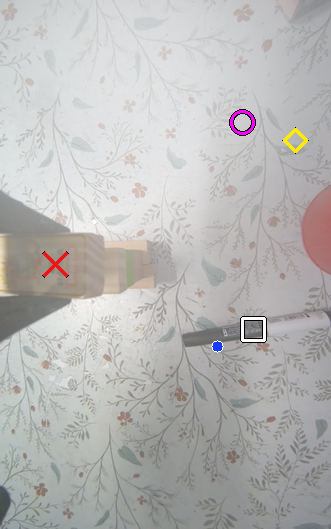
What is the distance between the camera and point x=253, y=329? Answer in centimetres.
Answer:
19.2 centimeters.
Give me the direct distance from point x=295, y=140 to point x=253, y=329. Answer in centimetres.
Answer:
19.8 centimeters.
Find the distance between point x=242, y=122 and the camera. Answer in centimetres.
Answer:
19.4 centimeters.
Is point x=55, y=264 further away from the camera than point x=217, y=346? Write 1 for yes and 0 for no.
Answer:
0
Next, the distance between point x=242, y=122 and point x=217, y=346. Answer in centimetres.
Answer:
24.3 centimeters.
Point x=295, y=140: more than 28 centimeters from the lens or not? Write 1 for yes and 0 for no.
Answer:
0
